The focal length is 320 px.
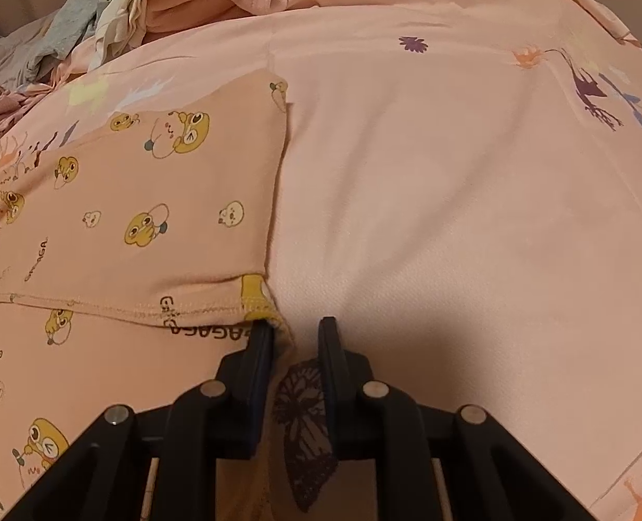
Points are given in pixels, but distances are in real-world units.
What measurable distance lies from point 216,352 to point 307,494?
59mm

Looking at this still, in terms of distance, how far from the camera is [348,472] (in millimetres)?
87

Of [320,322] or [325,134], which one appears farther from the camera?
[325,134]

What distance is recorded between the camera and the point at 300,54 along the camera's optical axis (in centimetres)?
22.5

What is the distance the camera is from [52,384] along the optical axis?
9.8cm

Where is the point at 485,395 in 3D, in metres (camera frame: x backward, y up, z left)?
(-0.094, -0.047, -0.058)

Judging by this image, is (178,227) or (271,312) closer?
(271,312)

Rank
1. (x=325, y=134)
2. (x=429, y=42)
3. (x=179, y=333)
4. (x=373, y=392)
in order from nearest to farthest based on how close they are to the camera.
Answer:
(x=373, y=392)
(x=179, y=333)
(x=325, y=134)
(x=429, y=42)

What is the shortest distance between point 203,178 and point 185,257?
48 millimetres

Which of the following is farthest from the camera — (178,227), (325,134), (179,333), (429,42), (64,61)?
(64,61)

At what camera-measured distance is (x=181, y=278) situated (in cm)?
12.0

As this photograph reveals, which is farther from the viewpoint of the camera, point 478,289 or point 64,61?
point 64,61

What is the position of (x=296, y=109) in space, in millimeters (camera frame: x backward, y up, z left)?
(-182, 93, 14)

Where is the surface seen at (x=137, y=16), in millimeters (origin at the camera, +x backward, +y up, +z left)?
(-246, 286, 210)

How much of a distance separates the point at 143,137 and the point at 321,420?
0.657ft

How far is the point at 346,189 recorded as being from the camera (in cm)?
14.5

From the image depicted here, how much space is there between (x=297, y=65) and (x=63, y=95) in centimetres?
29.2

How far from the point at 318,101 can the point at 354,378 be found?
0.548ft

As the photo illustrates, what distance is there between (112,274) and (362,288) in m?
0.11

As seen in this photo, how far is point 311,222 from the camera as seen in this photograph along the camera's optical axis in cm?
13.7

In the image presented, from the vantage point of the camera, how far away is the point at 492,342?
103 mm

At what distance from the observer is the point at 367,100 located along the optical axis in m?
0.18

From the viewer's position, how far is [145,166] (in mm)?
164
